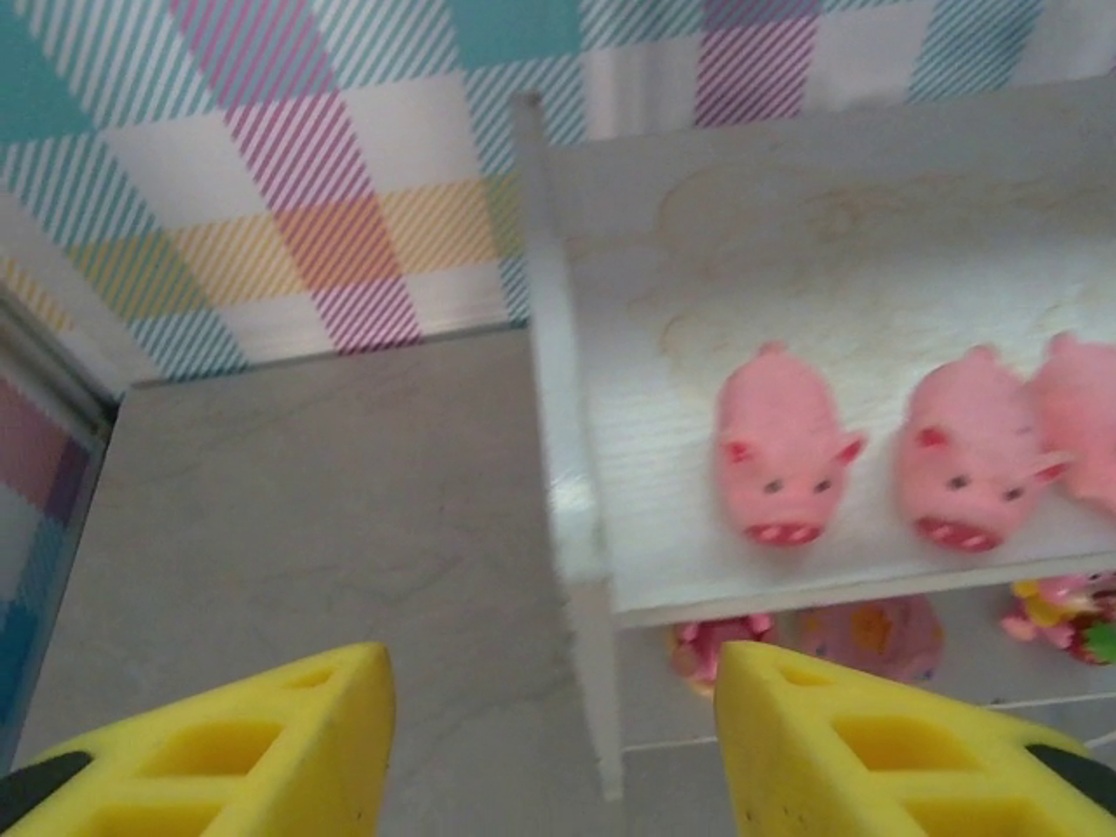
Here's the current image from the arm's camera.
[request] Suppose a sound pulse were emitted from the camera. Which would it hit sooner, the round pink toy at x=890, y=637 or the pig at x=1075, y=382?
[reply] the pig
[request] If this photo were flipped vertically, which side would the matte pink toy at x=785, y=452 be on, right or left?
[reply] right
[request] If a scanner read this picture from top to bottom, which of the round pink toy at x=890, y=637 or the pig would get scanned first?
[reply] the pig
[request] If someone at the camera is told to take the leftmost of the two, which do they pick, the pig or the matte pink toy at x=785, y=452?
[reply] the matte pink toy
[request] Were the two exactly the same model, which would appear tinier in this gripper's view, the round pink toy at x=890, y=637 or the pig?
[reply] the round pink toy
